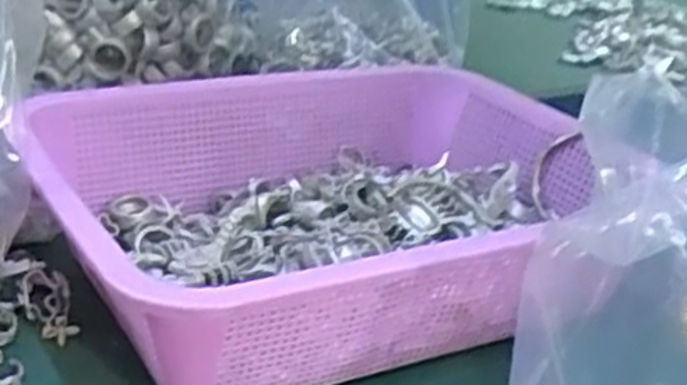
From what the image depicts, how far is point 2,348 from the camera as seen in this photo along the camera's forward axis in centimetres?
40.1

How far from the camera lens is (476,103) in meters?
0.597

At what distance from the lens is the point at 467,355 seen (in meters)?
0.444

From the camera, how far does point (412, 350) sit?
417 millimetres

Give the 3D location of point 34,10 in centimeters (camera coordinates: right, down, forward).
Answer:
(-19.8, -11.7, 57.9)

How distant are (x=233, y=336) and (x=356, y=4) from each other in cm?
42.3

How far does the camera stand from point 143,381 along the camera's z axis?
39.4 cm

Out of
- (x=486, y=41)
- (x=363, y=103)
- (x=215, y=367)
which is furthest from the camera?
(x=486, y=41)

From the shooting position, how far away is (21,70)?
1.941ft

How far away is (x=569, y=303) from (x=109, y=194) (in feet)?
0.836

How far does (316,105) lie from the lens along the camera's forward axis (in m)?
0.566

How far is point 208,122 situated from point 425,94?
0.485 feet

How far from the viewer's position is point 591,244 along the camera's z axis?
0.390 meters

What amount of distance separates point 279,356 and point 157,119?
193 millimetres

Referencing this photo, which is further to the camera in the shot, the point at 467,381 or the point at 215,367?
the point at 467,381

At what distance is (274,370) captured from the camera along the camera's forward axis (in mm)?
374

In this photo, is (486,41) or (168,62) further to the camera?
(486,41)

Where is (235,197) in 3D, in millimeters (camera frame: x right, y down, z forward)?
(-61, 3, 513)

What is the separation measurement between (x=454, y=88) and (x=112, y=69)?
0.232 meters

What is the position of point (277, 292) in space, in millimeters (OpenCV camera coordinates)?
(-24, 36, 326)

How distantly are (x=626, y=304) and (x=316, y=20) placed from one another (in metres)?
0.339

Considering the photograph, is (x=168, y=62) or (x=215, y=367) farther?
(x=168, y=62)

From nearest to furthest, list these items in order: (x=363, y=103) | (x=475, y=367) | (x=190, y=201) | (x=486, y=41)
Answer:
(x=475, y=367)
(x=190, y=201)
(x=363, y=103)
(x=486, y=41)
